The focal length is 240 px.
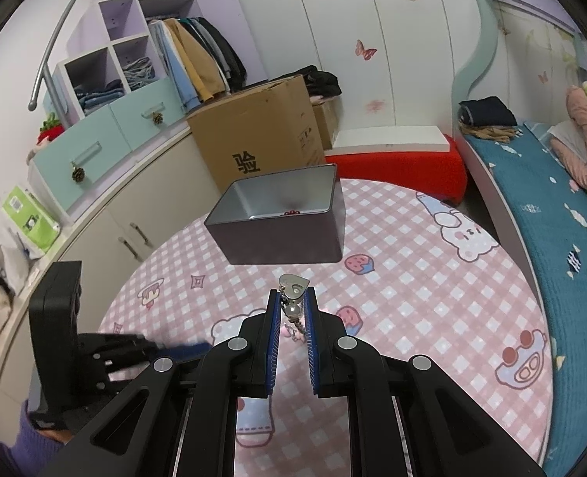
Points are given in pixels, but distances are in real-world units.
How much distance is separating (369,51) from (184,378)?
154.1 cm

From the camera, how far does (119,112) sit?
670 millimetres

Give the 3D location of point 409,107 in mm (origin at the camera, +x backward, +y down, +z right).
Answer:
(-1182, -802, 710)

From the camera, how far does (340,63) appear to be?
44.14 inches

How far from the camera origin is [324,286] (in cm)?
23.8

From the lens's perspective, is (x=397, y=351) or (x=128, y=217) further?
(x=128, y=217)

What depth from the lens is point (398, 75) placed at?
3.492 ft

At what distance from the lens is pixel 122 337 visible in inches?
6.71

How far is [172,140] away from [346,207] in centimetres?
88.0

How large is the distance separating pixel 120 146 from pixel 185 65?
1.655 feet

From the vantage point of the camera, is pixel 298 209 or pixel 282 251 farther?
pixel 298 209

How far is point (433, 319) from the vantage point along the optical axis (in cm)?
17.6

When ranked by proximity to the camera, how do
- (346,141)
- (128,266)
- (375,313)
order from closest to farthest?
(375,313)
(128,266)
(346,141)

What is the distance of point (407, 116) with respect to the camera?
4.035 ft

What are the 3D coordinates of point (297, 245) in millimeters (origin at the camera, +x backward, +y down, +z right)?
(-248, 7, 4)

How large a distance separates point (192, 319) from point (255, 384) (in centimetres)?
22.3

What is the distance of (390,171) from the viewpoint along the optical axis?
1.163 m

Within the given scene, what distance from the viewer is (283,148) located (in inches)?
34.18

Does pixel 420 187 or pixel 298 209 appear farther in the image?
pixel 420 187

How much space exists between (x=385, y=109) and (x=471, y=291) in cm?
142.0

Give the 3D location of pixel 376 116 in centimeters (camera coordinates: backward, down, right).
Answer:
(-130.6, -76.4, 52.0)

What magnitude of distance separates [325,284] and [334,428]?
5.53 inches

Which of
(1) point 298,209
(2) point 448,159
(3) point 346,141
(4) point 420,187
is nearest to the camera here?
(1) point 298,209
